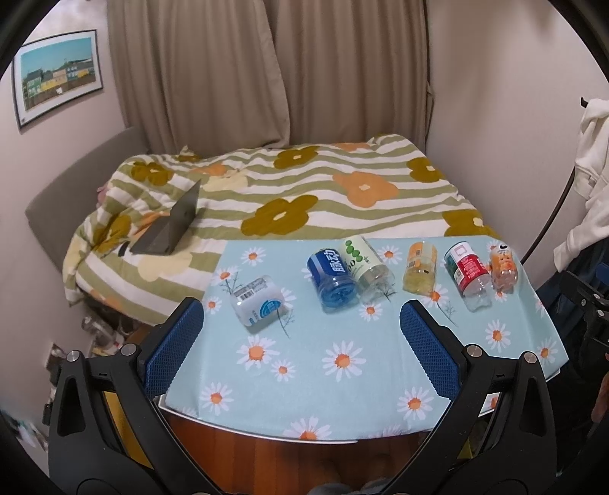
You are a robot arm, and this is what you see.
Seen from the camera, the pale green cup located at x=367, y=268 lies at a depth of 14.5 in.
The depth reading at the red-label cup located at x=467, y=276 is 13.4 in.
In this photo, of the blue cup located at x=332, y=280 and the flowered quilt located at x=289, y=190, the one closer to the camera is the blue cup.
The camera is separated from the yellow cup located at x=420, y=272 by 14.0 in.
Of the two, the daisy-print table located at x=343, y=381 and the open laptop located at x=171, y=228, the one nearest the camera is the daisy-print table.
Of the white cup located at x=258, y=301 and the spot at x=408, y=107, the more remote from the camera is the spot at x=408, y=107.
